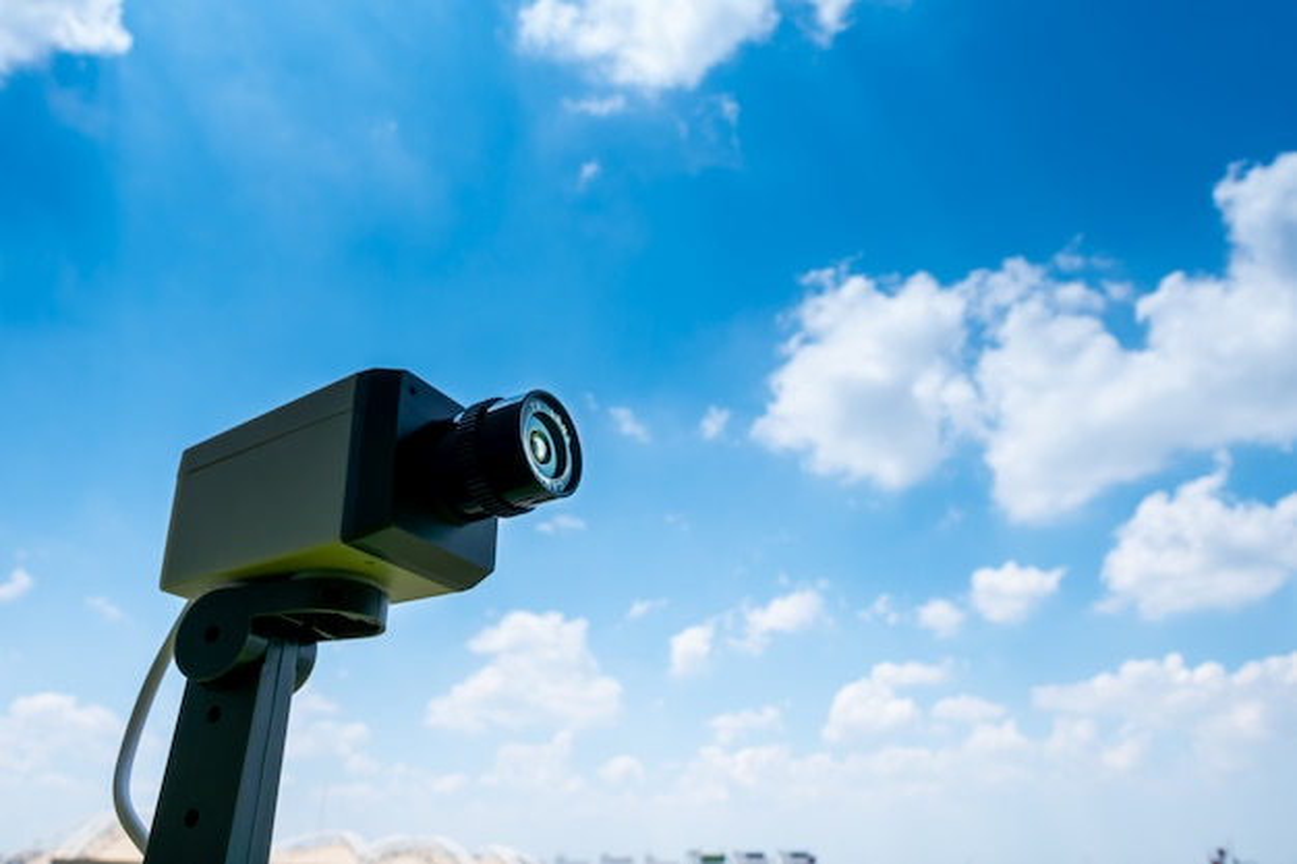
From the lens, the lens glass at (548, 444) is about 42.7cm away.
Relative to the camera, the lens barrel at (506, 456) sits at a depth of 39.7cm.
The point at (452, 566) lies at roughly 41.8cm from the camera.
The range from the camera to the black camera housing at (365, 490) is 39.3cm.
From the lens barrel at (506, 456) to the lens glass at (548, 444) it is 3.2cm.
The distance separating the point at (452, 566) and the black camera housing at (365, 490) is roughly 4.3cm.
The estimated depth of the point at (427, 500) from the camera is 40.4cm.
